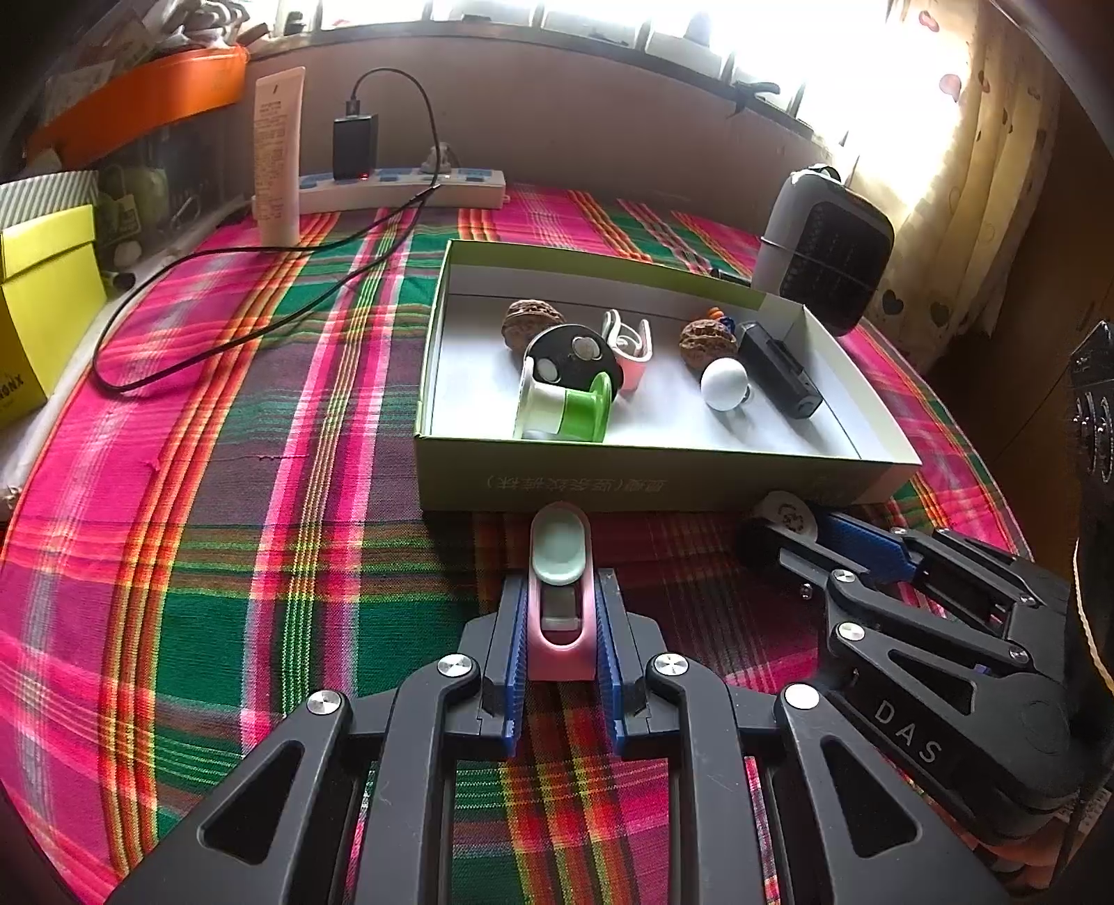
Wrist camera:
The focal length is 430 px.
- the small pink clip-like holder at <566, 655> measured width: 1.7 centimeters.
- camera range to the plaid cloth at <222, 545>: 11.3 centimeters.
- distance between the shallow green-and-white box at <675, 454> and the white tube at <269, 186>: 32.2 centimeters.
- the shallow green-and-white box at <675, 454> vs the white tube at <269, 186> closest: The shallow green-and-white box.
